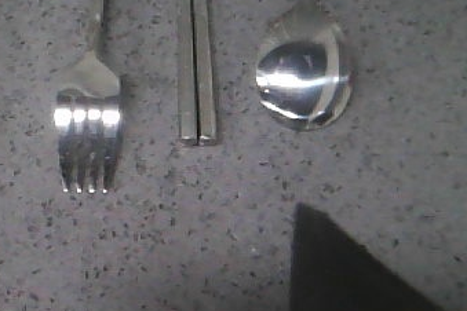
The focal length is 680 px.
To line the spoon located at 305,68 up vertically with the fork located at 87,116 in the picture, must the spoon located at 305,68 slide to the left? Yes
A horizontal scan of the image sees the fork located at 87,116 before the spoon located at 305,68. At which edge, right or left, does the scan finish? Right
